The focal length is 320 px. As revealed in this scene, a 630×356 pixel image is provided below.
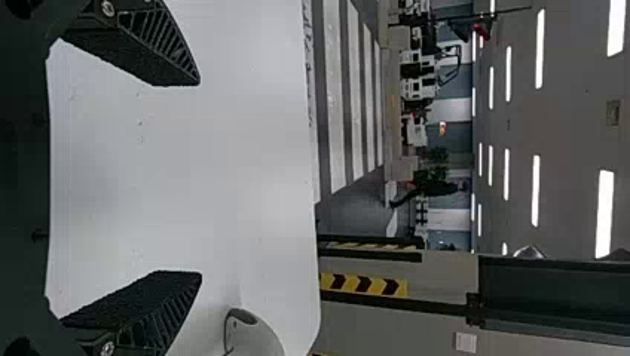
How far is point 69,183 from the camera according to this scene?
0.22 m

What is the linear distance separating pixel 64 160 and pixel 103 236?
0.06 meters

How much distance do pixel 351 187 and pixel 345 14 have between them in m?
2.07

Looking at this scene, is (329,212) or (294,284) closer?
(294,284)

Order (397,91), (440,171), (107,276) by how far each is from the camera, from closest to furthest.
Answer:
(107,276)
(397,91)
(440,171)

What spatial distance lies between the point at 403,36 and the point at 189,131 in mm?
6757

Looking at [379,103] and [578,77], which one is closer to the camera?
[578,77]

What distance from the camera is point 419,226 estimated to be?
13.21 metres

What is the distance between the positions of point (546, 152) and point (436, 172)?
843.2cm

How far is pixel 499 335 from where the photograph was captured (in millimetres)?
2034

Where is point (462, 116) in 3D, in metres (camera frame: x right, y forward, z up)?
(5.779, 13.022, 2.445)

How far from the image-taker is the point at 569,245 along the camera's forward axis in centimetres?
424.3

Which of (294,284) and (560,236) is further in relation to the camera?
(560,236)

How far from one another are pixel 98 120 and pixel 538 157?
6528 mm

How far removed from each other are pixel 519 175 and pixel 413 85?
350.8 centimetres

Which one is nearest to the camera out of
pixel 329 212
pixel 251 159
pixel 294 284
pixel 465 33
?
pixel 251 159

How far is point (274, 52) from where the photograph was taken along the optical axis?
0.49 meters

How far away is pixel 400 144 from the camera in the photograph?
293.36 inches

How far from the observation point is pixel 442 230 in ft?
45.06

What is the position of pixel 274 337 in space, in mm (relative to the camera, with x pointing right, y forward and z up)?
(-49, 345, -173)

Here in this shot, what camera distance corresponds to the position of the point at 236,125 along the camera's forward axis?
0.40 metres

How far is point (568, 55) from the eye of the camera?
4.28 meters

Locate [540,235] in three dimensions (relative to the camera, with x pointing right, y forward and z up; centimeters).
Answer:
(371.5, 540.5, -99.0)
